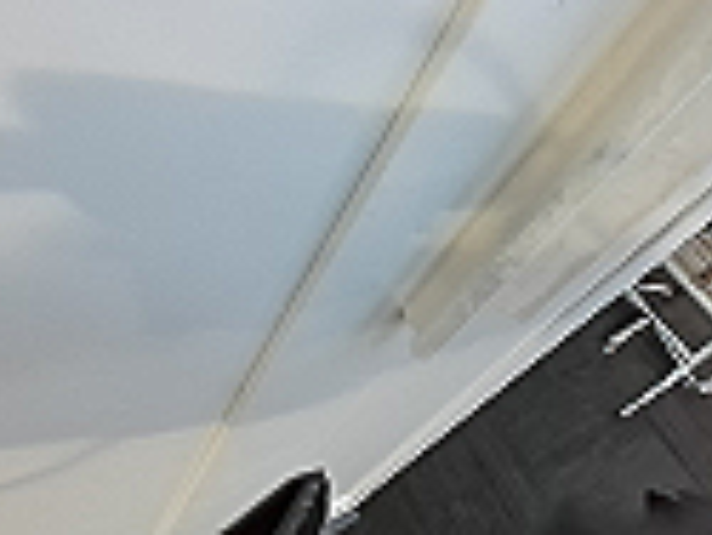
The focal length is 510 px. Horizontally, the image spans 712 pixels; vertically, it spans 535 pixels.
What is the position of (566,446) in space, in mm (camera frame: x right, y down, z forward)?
(613, 522, 1429)

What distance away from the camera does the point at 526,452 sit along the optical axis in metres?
1.36

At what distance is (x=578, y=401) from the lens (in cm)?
157.5

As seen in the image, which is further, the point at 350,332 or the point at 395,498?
the point at 395,498

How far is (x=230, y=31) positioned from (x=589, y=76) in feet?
0.41

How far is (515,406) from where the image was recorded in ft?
4.78

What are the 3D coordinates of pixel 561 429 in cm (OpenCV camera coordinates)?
(61.1, 48.4, 146.6)

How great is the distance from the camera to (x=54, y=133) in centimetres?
10.1

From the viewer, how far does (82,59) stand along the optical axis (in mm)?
94

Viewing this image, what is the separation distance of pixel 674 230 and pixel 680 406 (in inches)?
65.76

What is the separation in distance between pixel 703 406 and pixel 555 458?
86.3 centimetres

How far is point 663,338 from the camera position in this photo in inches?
79.06

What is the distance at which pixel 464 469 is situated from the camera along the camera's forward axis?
1250 millimetres

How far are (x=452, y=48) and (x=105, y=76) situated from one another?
0.08m

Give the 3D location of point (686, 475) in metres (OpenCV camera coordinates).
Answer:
(1.054, 0.664, 1.535)

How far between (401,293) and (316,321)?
45mm

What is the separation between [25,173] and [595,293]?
0.53m

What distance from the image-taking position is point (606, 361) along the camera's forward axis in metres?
1.77

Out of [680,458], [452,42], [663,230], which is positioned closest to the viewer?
[452,42]

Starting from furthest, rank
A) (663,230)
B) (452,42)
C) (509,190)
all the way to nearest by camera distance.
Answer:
1. (663,230)
2. (509,190)
3. (452,42)

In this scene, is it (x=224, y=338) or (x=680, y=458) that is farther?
(x=680, y=458)

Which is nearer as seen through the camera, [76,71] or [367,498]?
[76,71]

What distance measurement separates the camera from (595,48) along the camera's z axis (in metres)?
0.16
